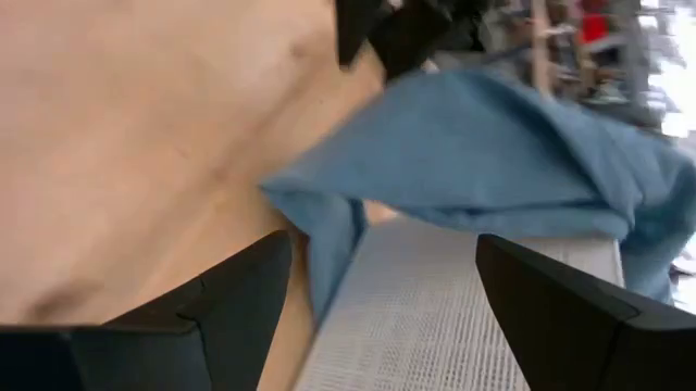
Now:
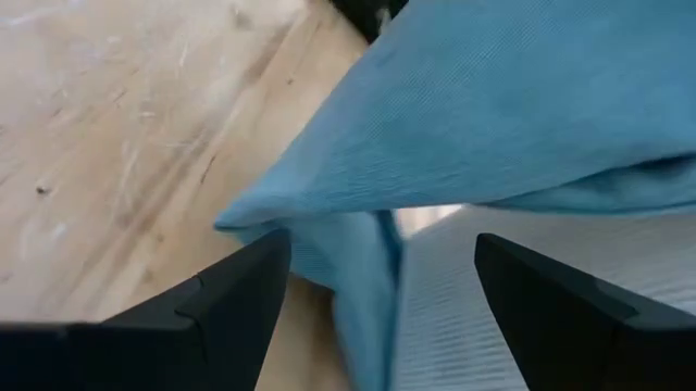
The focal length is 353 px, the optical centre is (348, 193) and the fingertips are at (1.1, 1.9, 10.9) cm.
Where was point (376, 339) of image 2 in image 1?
[331, 273]
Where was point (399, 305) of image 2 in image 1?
[352, 261]
